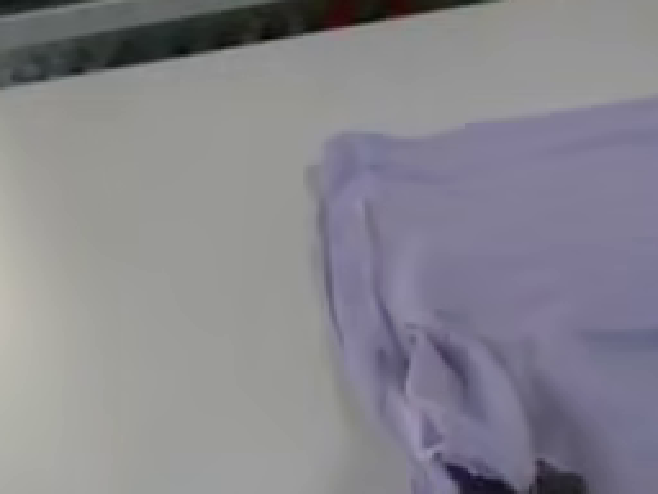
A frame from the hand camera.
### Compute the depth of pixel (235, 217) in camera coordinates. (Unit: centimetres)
43.9cm.

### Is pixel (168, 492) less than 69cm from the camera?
Yep.

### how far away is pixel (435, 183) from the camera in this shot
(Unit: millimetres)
410mm.

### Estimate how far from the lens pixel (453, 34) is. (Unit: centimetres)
58.7cm.

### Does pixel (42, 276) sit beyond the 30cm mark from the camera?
Yep.

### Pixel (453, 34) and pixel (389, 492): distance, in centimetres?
39.5cm.

